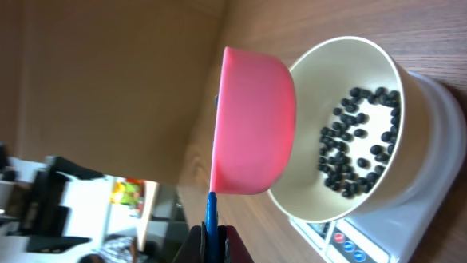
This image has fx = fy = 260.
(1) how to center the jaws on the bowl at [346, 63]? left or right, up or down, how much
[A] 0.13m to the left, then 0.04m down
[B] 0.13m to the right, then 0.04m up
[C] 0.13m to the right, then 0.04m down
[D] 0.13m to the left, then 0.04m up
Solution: B
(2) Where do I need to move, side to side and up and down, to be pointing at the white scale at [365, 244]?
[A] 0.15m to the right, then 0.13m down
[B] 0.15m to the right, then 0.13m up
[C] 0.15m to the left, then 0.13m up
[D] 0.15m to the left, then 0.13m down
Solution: A
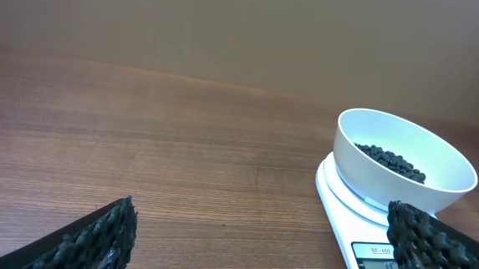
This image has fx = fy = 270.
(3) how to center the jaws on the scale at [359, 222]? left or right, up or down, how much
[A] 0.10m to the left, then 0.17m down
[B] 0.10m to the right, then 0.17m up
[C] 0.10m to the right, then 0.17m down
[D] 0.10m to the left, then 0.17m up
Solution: C
